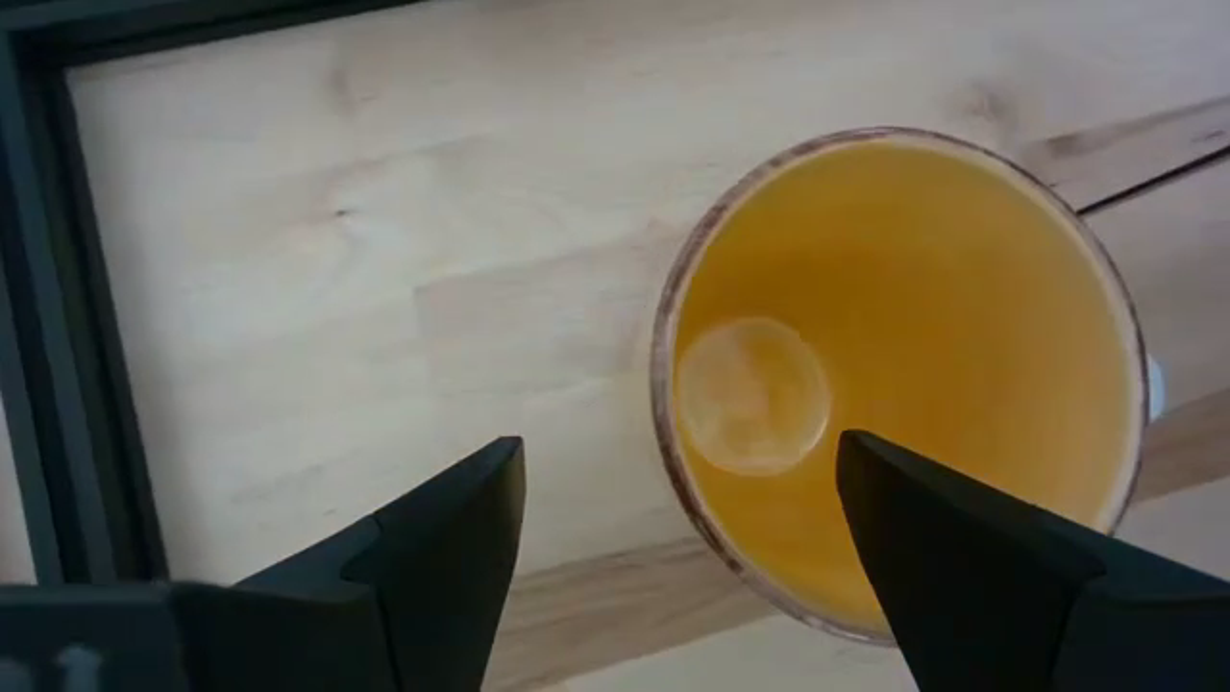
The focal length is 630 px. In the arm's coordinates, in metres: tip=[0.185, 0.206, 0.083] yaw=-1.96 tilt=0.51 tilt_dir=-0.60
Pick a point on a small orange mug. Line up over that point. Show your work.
Small orange mug: at (894, 375)
Spot straight below the gripper: (678, 461)
Gap right in the image ≈ 0.069 m
Gap up in the image ≈ 0.022 m
Image right, in the arm's axes = (cos(yaw), sin(yaw)) = (cos(-1.96), sin(-1.96)) = (-0.379, -0.925)
Image up, in the arm's axes = (-sin(yaw), cos(yaw)) = (0.925, -0.379)
Move = gap right × image right + gap up × image up = 0.069 × (-0.379, -0.925) + 0.022 × (0.925, -0.379) = (-0.006, -0.072) m
Goal = tip + move = (0.185, 0.206) + (-0.006, -0.072) = (0.179, 0.134) m
Distance to move = √((-0.006)² + (-0.072)²) = 0.072 m
Lined up already (within 0.02 m)? 0.072 ≥ 0.02, so no
